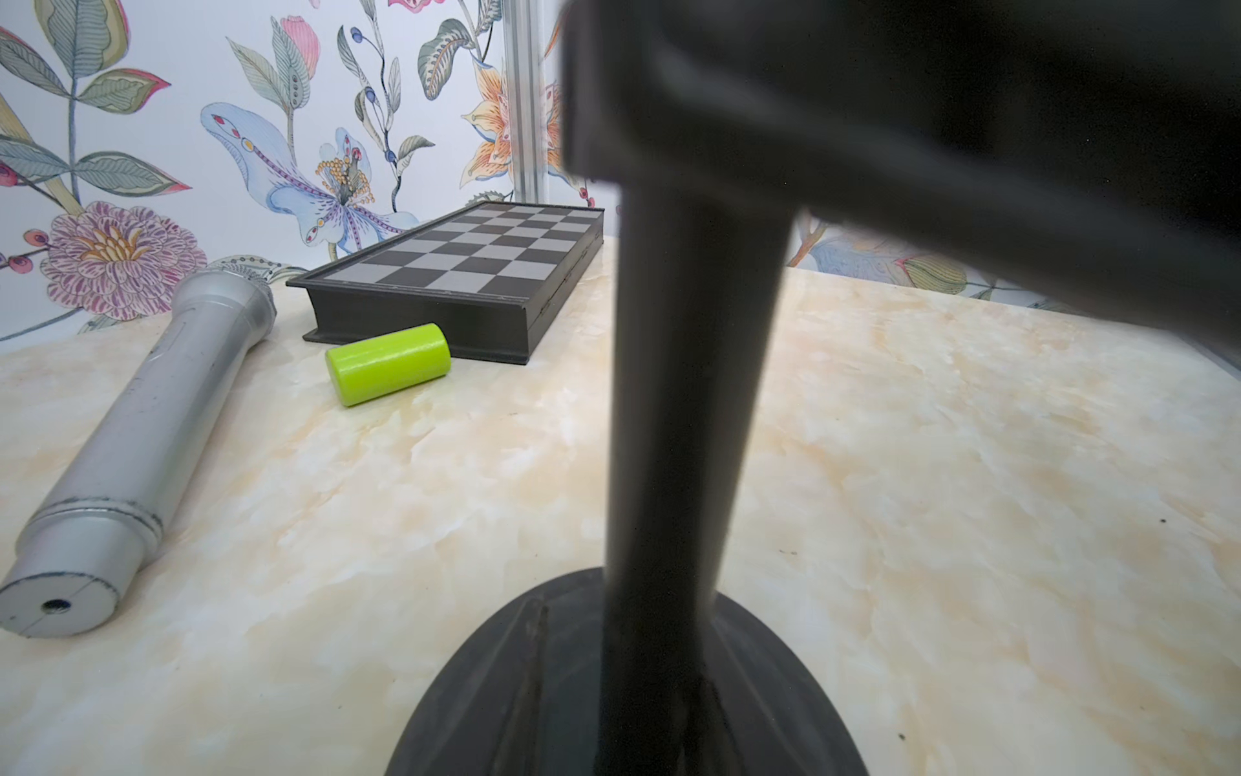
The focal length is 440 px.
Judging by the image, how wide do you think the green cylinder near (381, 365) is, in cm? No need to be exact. 3 cm
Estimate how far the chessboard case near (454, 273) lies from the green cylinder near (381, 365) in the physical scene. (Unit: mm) 103 mm
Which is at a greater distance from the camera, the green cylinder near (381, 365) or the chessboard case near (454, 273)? The chessboard case
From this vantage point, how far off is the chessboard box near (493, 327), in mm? 274 mm
